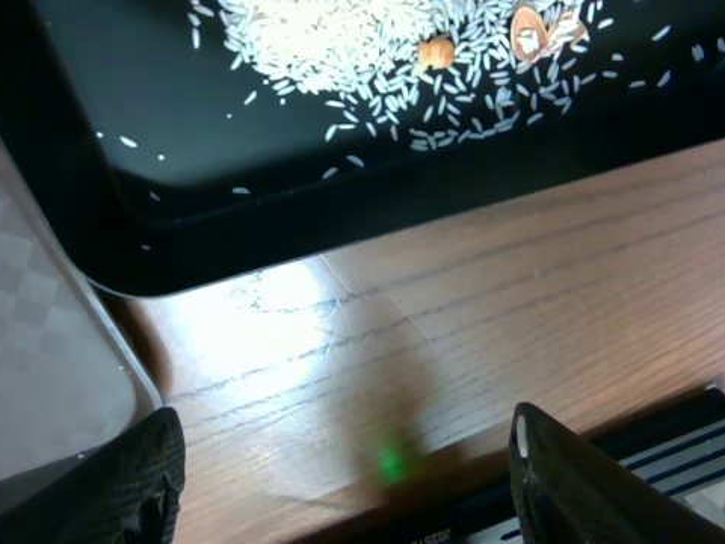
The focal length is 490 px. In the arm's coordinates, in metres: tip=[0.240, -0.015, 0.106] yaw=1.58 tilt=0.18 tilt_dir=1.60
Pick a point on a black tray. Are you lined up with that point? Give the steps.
Black tray: pixel (77, 68)
Where the gripper would land: (287, 236)
Offset right in the image ≈ -0.068 m
Offset up in the image ≈ 0.065 m
Image right, in the arm's axes = (cos(yaw), sin(yaw)) = (cos(1.58), sin(1.58)) = (-0.009, 1.000)
Image up, in the arm's axes = (-sin(yaw), cos(yaw)) = (-1.000, -0.009)
Move = offset right × image right + offset up × image up = -0.068 × (-0.009, 1.000) + 0.065 × (-1.000, -0.009) = (-0.064, -0.069) m
New position = tip + move = (0.240, -0.015) + (-0.064, -0.069) = (0.176, -0.084) m
Length of the move = √((-0.064)² + (-0.069)²) = 0.094 m
Lined up (within 0.02 m)? 0.094 ≥ 0.02, so no
